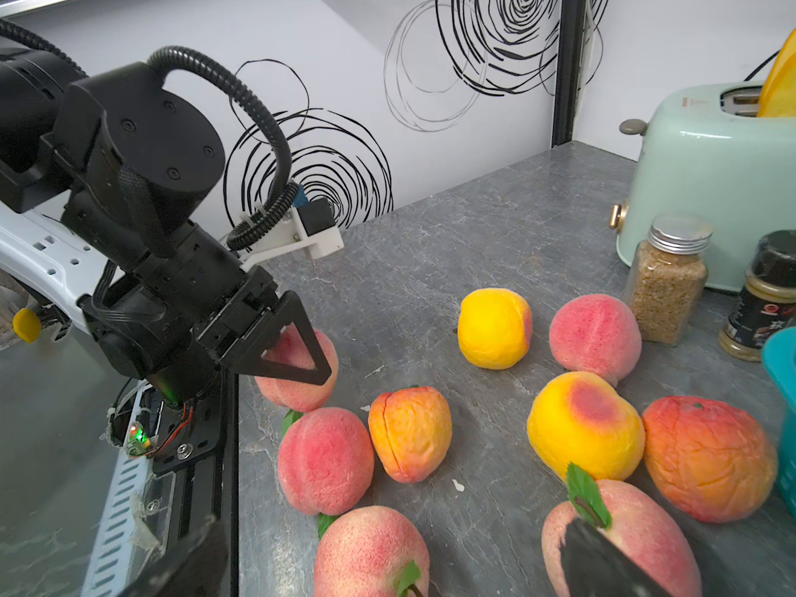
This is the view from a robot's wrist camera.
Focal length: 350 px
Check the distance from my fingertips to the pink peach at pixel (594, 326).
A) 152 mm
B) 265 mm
B
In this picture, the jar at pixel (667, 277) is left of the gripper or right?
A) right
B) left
A
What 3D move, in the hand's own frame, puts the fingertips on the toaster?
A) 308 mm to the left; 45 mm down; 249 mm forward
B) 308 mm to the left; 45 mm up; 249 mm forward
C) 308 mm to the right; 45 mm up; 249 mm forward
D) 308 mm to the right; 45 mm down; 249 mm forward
C
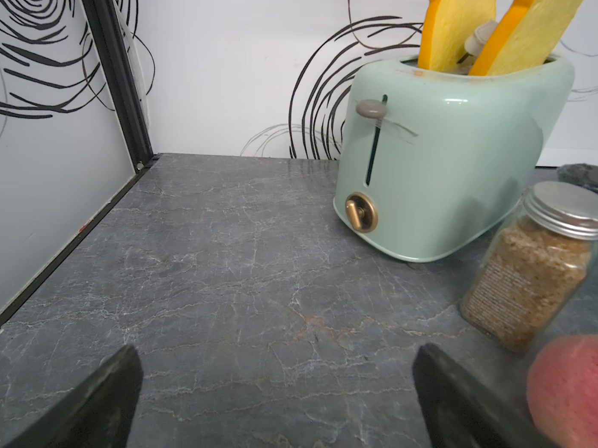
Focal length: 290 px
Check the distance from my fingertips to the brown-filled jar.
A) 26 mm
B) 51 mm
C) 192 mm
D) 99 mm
C
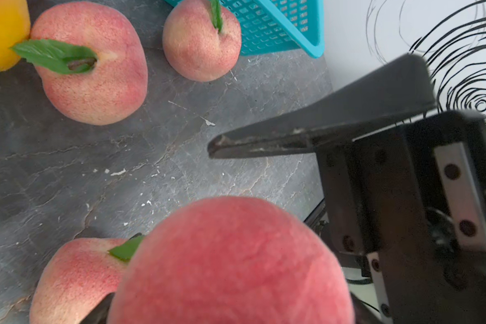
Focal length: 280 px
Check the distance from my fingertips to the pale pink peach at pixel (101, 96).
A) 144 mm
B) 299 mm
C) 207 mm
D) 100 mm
A
